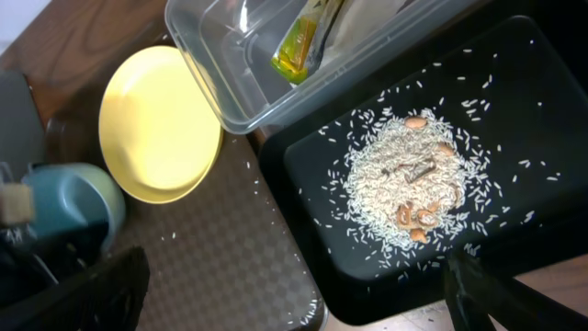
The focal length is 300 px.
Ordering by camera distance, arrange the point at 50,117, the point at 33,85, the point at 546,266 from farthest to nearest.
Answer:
1. the point at 33,85
2. the point at 50,117
3. the point at 546,266

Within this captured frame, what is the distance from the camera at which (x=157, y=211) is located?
0.378 metres

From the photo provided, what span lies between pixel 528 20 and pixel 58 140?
1.895ft

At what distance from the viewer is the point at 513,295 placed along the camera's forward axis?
0.216ft

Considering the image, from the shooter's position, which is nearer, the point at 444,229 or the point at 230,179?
the point at 444,229

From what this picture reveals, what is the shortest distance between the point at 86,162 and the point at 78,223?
8.6cm

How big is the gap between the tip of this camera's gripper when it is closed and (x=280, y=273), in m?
0.240

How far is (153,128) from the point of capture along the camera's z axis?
0.375m

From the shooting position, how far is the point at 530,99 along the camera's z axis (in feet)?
0.779

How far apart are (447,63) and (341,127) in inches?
4.21

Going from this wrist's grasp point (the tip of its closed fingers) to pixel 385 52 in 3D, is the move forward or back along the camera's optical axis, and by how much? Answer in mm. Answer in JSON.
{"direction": "forward", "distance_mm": 132}

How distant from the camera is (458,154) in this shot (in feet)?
0.840

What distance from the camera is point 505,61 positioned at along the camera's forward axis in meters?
0.243

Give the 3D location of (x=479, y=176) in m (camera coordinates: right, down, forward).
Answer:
(0.159, 0.010, 0.251)

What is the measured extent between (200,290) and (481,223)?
309mm

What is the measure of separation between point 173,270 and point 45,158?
0.879 ft

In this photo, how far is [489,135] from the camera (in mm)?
248

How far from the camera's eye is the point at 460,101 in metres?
0.255

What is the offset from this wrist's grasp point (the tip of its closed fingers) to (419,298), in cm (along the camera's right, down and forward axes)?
(10.8, 7.8, 15.5)

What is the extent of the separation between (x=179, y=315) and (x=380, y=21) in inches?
15.62

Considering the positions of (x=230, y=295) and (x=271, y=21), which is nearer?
(x=271, y=21)

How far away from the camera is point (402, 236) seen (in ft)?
0.903

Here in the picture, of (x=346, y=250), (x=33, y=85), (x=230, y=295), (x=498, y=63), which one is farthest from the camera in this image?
(x=33, y=85)

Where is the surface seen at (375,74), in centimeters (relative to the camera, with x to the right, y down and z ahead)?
(7.4, -7.9, 26.2)

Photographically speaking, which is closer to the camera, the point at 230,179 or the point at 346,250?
the point at 346,250

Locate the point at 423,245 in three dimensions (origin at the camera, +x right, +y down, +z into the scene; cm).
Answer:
(11.9, 7.4, 26.9)

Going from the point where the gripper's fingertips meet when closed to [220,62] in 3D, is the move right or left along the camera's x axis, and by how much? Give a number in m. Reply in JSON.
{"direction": "left", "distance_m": 0.067}
